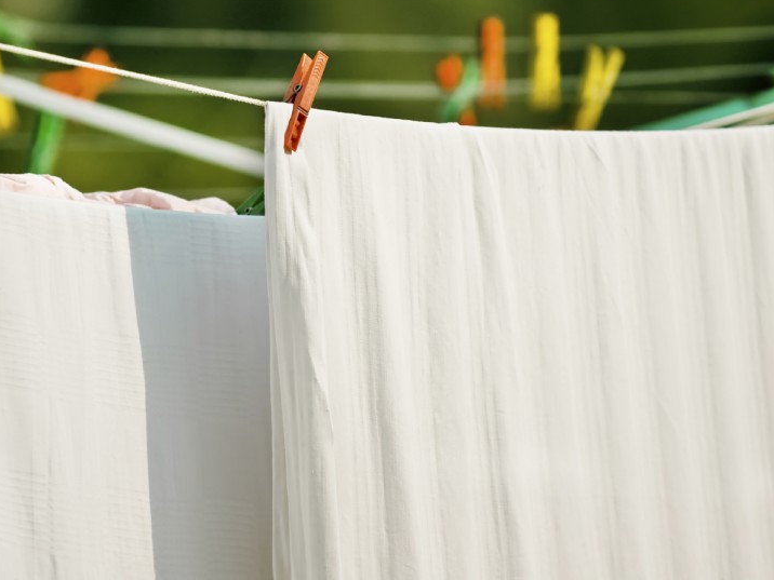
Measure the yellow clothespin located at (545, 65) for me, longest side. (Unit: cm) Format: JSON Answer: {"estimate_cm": 8}
